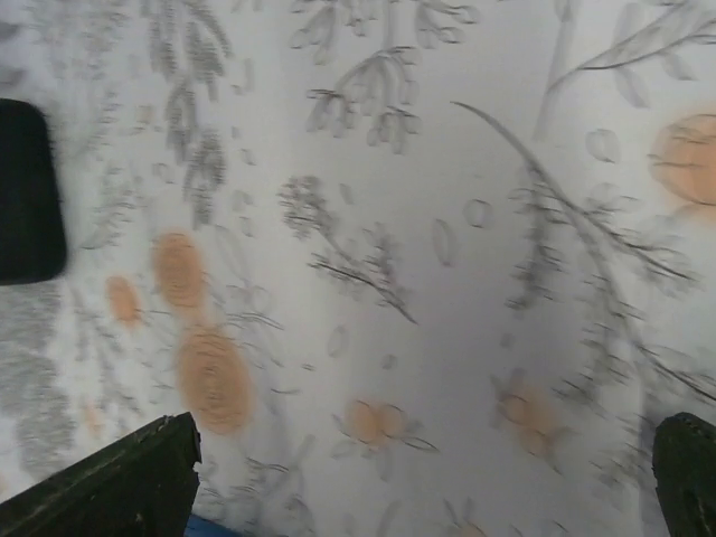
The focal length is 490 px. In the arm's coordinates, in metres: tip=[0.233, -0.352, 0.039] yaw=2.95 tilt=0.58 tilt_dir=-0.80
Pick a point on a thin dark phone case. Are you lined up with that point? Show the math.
Thin dark phone case: at (3, 246)
Spot straight below the gripper: (480, 393)
Error right in the picture ≈ -0.218 m
Error up in the picture ≈ 0.033 m
Picture right, in the arm's axes = (cos(yaw), sin(yaw)) = (cos(2.95), sin(2.95)) = (-0.982, 0.190)
Picture up, in the arm's axes = (-sin(yaw), cos(yaw)) = (-0.190, -0.982)
Move = error right × picture right + error up × picture up = -0.218 × (-0.982, 0.190) + 0.033 × (-0.190, -0.982) = (0.208, -0.074) m
Target = tip + move = (0.233, -0.352) + (0.208, -0.074) = (0.441, -0.426) m
Distance to move = √(0.208² + (-0.074)²) = 0.221 m
Lined up (within 0.02 m)? 0.221 ≥ 0.02, so no
